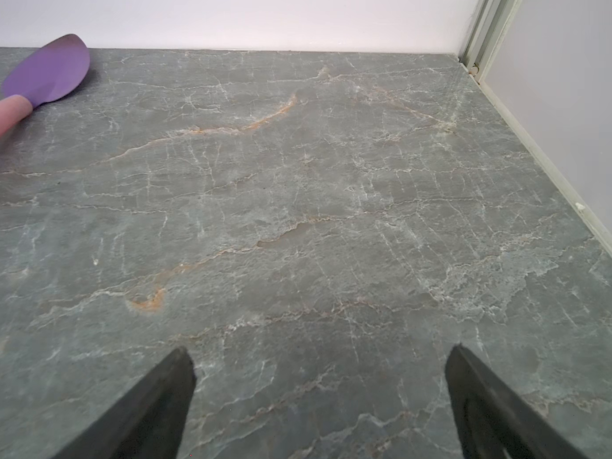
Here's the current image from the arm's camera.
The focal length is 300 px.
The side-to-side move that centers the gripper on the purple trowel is 26.5 cm left.
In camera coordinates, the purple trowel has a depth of 29.2 cm.
